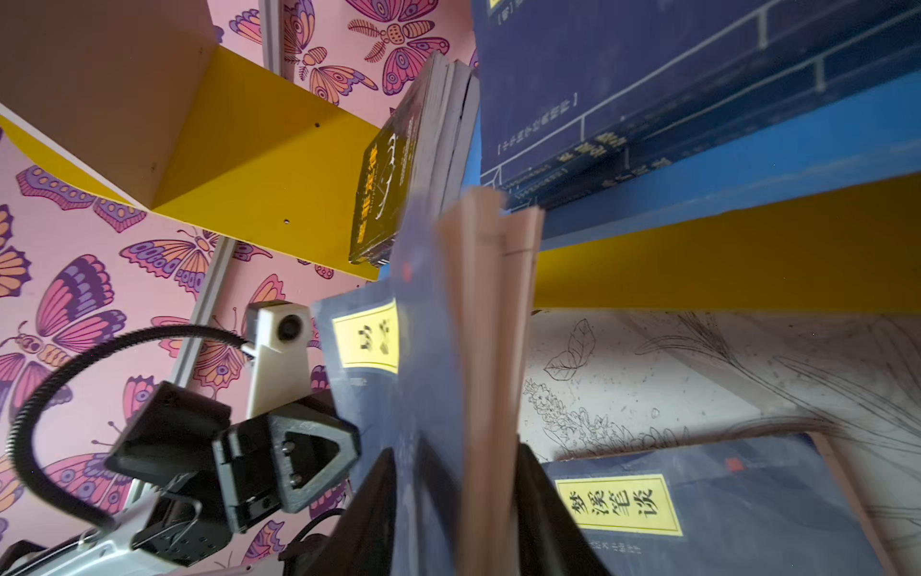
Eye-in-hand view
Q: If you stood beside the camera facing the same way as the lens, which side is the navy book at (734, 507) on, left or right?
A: right
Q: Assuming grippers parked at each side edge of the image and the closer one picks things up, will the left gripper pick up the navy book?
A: no
